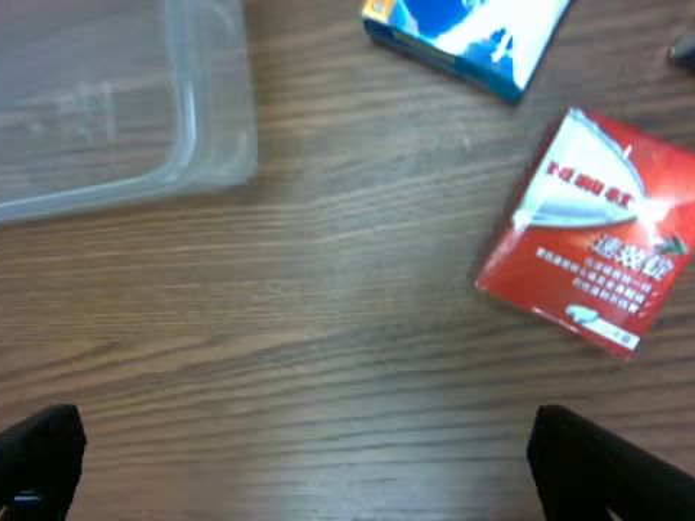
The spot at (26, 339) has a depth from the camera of 29.8cm.
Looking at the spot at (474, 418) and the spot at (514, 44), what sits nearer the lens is the spot at (514, 44).
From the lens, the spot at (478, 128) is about 24.3cm away.
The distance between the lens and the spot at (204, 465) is 28.4cm.
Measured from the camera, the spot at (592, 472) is 7.8cm away.
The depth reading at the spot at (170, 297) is 27.9cm.
